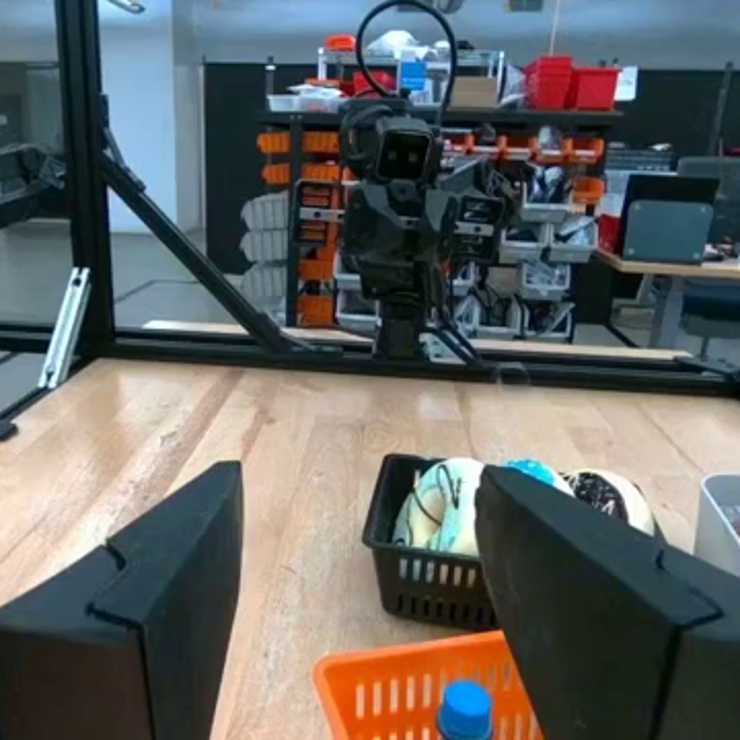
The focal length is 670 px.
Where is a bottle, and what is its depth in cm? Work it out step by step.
Position in the image: (465, 699)
Edge pixels: (438, 710), (490, 710)
Size in the image = 490 − 438 = 52 px
Real size ≈ 1.7 cm
Distance = focal length × real size ÷ size in the image = 670 × 1.7 ÷ 52 = 21.9 cm
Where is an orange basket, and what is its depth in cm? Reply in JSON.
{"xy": [379, 685], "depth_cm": 25.1}
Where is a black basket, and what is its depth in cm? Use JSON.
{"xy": [434, 593], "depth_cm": 33.4}
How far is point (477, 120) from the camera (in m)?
2.10
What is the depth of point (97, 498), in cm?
46.8
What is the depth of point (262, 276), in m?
2.84
